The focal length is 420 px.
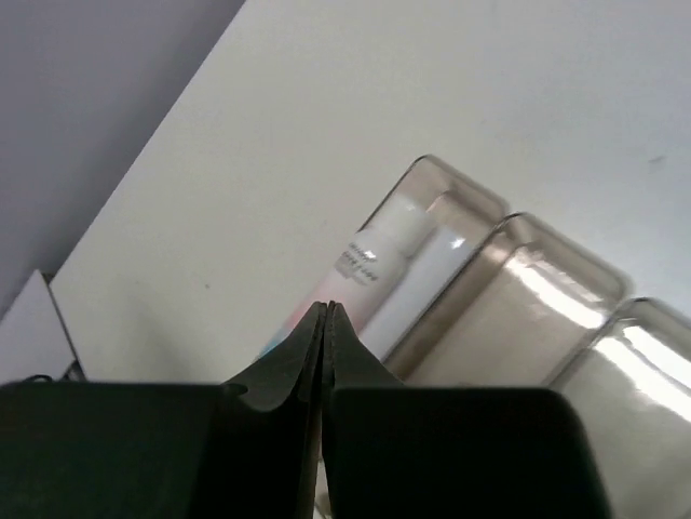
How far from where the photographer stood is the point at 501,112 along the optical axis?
342 millimetres

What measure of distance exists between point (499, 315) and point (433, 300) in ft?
0.19

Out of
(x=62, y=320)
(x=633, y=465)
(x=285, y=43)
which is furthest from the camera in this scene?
(x=62, y=320)

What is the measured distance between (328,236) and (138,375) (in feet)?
0.91

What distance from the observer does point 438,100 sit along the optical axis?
0.37m

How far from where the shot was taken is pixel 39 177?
1.851ft

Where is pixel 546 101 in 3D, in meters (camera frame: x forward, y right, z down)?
(0.326, 0.157, -0.128)

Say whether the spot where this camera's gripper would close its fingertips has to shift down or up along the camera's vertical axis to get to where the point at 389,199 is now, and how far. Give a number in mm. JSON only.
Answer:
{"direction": "up", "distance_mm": 63}

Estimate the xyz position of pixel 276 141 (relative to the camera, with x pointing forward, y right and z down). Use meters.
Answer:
(0.458, -0.075, -0.135)

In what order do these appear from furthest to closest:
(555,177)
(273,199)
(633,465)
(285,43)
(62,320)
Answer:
1. (62,320)
2. (285,43)
3. (273,199)
4. (555,177)
5. (633,465)

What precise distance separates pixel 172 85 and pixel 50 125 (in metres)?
0.16

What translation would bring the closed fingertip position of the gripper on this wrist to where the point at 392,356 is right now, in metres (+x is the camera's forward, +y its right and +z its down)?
(0.143, 0.038, 0.046)

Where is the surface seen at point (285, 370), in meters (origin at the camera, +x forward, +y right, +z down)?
(0.088, -0.013, 0.022)

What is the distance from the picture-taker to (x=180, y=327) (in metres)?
0.46

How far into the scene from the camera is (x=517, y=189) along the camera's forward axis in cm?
32.1

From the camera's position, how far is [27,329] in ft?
1.99

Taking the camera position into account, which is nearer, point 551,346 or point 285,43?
point 551,346

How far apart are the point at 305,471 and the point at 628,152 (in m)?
0.32

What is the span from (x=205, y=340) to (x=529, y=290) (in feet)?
1.03

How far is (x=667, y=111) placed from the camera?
0.935ft

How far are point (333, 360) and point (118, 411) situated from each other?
6.4cm

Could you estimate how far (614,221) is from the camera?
0.28 metres

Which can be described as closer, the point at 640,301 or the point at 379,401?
the point at 379,401

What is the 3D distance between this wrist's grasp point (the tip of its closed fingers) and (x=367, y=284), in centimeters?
13.4

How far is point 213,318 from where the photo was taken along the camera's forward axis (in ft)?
1.45

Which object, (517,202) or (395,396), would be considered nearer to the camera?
(395,396)

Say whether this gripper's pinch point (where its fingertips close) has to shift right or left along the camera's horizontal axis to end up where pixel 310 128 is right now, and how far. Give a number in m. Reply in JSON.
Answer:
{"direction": "left", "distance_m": 0.031}
